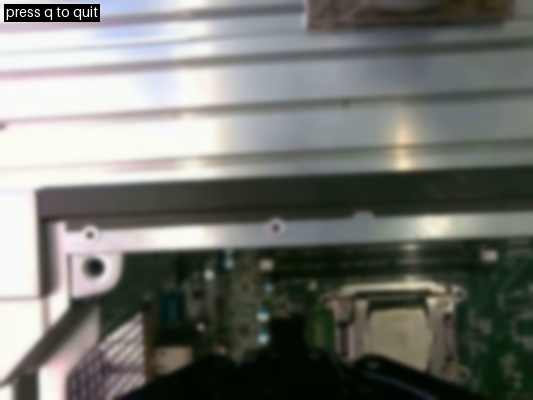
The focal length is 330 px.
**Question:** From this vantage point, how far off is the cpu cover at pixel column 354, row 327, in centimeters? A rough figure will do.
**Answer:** 23 cm or so.

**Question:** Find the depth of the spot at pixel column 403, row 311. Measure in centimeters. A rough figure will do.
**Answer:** 22 cm from the camera.

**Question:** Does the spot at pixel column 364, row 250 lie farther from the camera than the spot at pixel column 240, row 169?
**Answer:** no

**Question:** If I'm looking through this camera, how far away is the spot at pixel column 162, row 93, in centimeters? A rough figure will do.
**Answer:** Estimated at 26 cm.

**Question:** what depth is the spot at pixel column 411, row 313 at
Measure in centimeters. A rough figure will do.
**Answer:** It's about 22 cm away.

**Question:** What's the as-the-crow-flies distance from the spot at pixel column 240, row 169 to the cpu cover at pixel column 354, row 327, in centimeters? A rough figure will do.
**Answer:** Somewhere around 14 cm.

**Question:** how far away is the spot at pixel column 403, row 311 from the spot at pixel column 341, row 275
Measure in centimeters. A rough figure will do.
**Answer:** ~5 cm

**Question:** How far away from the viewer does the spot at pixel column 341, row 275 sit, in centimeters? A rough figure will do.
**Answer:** That's 23 cm.

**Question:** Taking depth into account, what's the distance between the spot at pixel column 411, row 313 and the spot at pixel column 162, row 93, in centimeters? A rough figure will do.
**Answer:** Around 25 cm.

